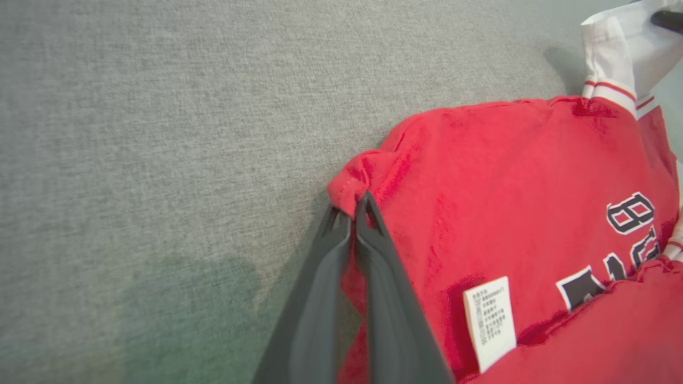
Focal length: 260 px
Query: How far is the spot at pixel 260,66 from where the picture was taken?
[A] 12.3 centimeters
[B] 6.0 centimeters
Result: A
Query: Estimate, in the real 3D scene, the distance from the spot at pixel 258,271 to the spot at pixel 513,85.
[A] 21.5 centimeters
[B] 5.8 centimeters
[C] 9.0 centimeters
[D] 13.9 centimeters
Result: A
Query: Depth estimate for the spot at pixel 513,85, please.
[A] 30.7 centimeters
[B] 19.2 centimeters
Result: B
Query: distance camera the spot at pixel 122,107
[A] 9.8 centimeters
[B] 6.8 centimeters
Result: A
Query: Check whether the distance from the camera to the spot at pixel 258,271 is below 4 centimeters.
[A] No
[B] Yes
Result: A
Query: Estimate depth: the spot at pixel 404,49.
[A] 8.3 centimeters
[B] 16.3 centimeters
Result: B
